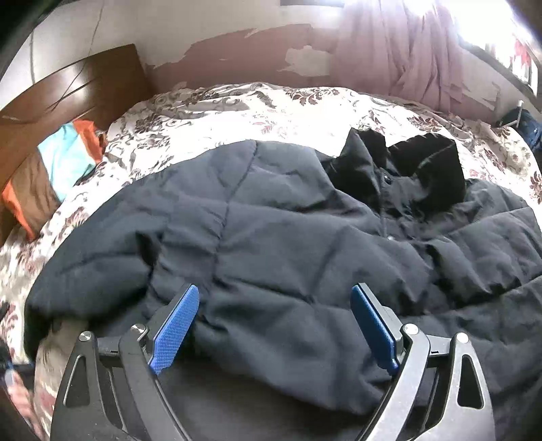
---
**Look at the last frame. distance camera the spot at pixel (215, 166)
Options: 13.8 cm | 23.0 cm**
23.0 cm

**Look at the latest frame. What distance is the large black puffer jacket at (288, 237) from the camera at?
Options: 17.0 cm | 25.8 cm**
17.0 cm

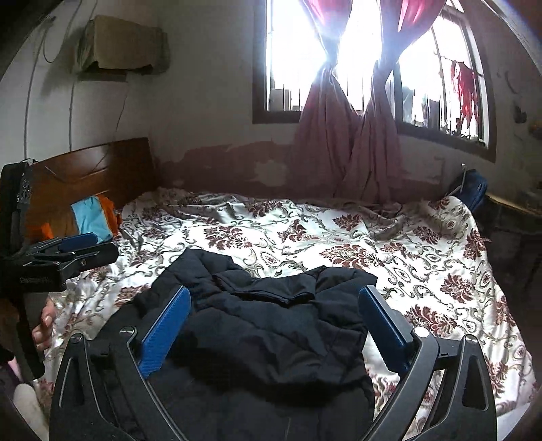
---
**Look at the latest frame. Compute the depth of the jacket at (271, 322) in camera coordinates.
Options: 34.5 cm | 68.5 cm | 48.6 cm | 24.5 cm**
34.5 cm

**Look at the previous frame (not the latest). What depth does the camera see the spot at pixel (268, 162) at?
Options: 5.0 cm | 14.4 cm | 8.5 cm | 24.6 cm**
24.6 cm

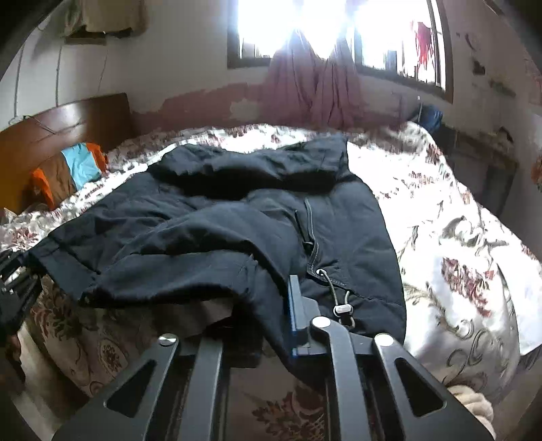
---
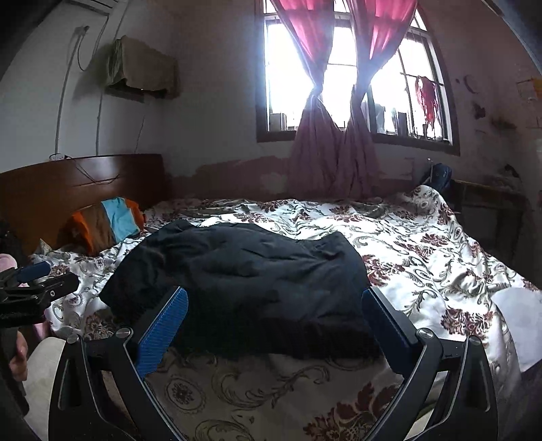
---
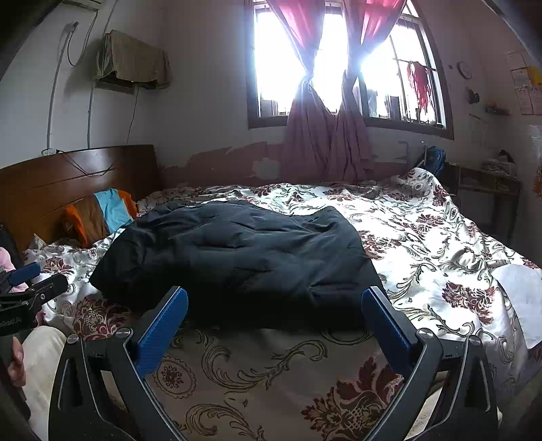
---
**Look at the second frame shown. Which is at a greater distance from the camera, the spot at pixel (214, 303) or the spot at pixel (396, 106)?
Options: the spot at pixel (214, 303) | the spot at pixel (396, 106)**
the spot at pixel (396, 106)

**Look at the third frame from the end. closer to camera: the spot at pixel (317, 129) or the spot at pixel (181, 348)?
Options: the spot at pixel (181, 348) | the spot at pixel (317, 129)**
the spot at pixel (181, 348)

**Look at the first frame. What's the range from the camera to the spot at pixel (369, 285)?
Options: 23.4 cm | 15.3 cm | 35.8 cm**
15.3 cm

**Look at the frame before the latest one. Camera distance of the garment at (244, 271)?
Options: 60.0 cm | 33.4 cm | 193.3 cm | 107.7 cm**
33.4 cm

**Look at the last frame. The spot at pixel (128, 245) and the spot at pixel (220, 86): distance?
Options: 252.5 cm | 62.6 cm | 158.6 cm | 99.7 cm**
158.6 cm

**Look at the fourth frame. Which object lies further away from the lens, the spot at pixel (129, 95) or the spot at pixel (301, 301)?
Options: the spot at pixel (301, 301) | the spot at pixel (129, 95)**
the spot at pixel (129, 95)

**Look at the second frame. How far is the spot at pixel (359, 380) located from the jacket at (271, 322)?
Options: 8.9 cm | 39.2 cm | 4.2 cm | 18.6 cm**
18.6 cm

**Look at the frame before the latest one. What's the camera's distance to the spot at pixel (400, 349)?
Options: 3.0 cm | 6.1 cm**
6.1 cm

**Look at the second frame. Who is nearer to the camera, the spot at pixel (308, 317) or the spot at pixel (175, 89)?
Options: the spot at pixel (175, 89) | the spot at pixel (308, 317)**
the spot at pixel (308, 317)

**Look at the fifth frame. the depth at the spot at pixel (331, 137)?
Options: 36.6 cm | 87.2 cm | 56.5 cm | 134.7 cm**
134.7 cm

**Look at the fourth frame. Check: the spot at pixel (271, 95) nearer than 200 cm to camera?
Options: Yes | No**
Yes

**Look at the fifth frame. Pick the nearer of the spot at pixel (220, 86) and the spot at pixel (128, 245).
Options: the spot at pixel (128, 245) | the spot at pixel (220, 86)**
the spot at pixel (128, 245)

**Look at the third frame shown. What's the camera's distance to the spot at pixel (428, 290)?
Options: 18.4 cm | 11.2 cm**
18.4 cm

